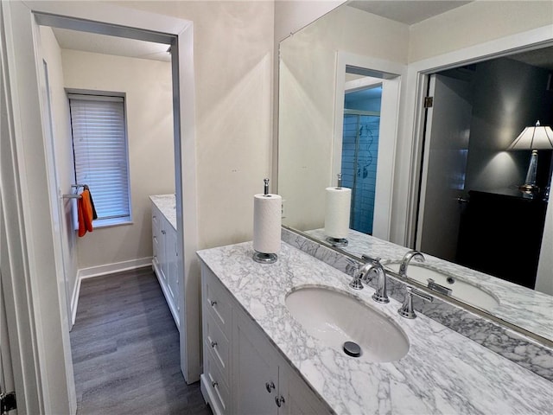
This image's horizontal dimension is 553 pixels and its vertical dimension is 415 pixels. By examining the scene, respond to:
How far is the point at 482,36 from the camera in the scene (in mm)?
924

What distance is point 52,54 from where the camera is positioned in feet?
7.75

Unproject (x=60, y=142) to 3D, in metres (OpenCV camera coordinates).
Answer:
(-1.74, -0.53, 2.46)

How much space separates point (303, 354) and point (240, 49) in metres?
1.58

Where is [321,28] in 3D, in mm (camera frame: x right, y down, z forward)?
(230, -910, 1543)

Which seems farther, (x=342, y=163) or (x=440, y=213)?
(x=342, y=163)

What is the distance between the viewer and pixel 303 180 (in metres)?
1.81

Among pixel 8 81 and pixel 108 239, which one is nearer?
pixel 8 81

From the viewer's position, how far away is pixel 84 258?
129 inches

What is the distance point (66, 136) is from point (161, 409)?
101 inches

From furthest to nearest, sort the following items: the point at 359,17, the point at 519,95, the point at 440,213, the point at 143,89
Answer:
the point at 143,89
the point at 359,17
the point at 440,213
the point at 519,95

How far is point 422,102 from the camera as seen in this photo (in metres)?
1.13

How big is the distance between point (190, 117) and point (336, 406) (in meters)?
1.43

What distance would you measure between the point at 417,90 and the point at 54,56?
283cm

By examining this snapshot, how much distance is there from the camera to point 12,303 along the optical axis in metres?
1.29

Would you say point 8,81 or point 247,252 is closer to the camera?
point 8,81

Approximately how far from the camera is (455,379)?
30.1 inches

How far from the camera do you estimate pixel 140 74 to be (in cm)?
327

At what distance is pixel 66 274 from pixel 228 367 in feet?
5.48

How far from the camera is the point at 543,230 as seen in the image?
2.79 feet

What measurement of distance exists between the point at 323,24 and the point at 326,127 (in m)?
0.50

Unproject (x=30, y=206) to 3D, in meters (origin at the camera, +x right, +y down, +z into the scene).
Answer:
(-1.07, -0.01, 1.32)

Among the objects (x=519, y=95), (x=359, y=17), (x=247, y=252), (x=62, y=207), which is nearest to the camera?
(x=519, y=95)
